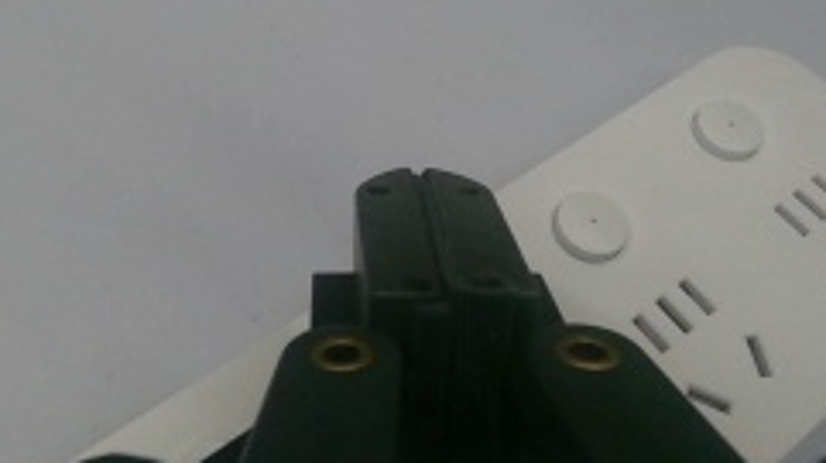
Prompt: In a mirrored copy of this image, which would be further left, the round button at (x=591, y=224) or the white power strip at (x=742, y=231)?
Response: The white power strip.

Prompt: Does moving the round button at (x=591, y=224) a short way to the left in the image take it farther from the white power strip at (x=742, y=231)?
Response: Yes.

